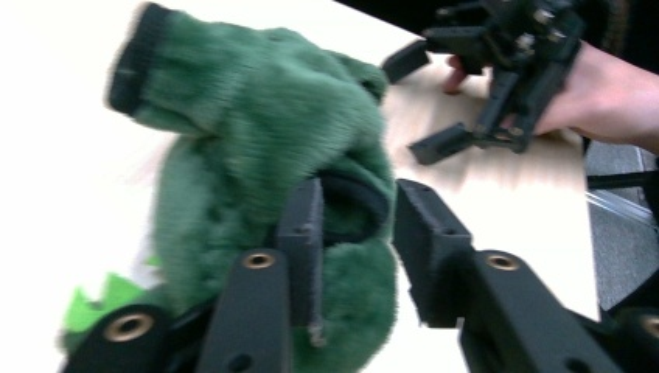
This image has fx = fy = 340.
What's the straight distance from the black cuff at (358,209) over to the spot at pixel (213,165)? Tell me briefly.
Close to 63 millimeters.
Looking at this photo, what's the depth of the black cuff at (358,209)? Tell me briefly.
It's about 128 millimeters away.
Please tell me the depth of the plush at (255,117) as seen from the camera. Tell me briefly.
128 millimeters.
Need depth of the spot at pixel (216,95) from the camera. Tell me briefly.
Estimated at 128 millimeters.
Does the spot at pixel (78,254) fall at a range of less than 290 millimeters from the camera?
Yes
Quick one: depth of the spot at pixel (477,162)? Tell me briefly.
I'd say 266 millimeters.
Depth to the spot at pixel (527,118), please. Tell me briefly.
204 millimeters, roughly.
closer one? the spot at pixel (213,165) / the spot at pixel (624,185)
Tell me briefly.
The spot at pixel (213,165) is nearer the lens.
